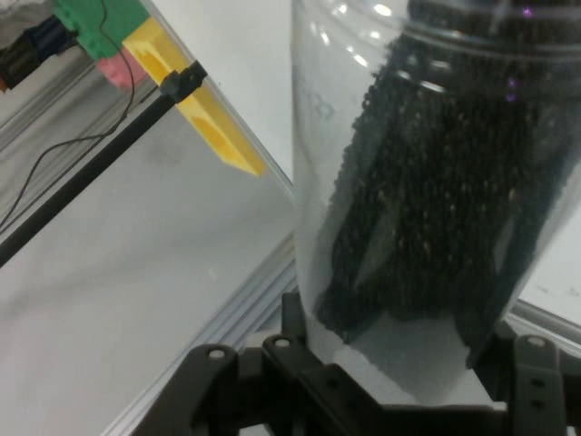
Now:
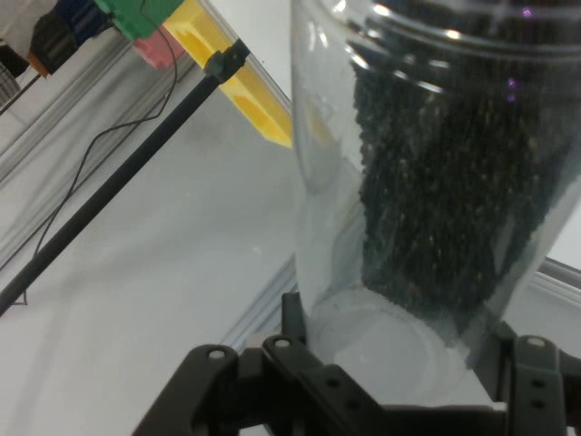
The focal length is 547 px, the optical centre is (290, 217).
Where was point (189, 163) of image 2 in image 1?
[146, 183]
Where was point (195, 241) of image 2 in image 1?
[148, 262]
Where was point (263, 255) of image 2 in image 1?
[217, 279]
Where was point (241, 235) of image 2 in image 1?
[195, 258]
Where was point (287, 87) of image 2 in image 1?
[242, 109]
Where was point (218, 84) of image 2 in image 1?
[173, 103]
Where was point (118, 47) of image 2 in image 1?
[82, 67]
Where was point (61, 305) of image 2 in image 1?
[4, 326]
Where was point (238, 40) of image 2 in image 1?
[195, 61]
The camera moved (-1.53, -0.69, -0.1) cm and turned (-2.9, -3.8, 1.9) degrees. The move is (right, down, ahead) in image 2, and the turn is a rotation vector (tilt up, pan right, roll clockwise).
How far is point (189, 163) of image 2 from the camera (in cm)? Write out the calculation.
In image 1: (146, 183)
Lens distortion: small
With the camera's turn undone = (146, 183) rotated by (2.9, 3.8, -1.9) degrees = (182, 160)
Parallax in x = 182 - 189 = -7 px, too small to triangulate
Depth by eye ≈ 154.4 cm
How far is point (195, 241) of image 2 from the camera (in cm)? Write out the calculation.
In image 1: (148, 262)
Lens distortion: small
With the camera's turn undone = (148, 262) rotated by (2.9, 3.8, -1.9) degrees = (188, 238)
Parallax in x = 188 - 195 = -7 px, too small to triangulate
Depth by eye ≈ 130.1 cm
